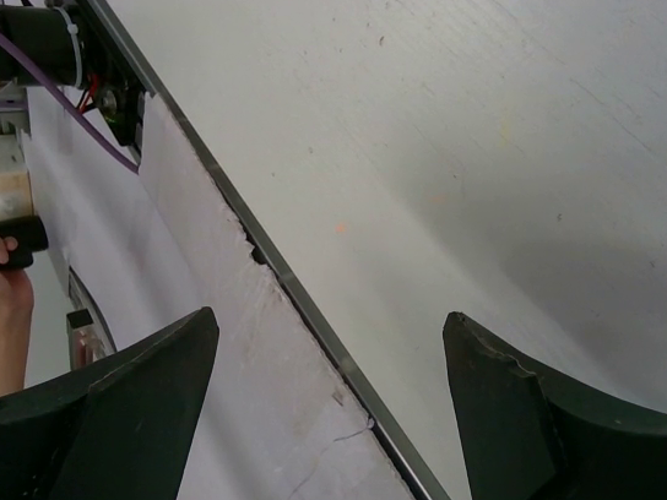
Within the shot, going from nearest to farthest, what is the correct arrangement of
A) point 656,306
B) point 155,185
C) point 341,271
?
point 656,306 → point 341,271 → point 155,185

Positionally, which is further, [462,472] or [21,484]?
[462,472]

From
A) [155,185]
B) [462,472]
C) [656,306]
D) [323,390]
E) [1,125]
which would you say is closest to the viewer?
[656,306]

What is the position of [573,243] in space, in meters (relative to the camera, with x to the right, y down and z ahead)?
(0.074, -0.002, 0.146)

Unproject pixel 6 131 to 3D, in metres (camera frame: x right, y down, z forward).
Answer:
(-0.578, -0.209, 0.869)

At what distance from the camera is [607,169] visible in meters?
0.133

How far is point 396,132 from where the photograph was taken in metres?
0.190

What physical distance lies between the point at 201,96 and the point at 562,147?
9.18 inches

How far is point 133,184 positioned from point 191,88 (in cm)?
18.5

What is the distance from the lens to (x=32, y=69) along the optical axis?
1.283 ft

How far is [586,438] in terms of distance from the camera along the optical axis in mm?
61

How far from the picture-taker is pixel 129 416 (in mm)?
91

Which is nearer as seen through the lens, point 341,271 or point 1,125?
point 341,271

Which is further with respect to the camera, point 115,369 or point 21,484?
point 115,369

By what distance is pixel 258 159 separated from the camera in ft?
0.897

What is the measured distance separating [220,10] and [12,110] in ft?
2.129

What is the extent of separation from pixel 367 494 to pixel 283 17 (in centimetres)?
25.3

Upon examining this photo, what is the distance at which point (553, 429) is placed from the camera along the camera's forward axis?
71mm

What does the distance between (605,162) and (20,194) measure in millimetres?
962

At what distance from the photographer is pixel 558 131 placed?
5.57 inches

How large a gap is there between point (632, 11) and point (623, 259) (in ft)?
0.215

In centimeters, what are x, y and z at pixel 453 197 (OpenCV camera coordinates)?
(4.4, -1.9, 17.7)

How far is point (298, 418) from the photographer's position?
308 mm
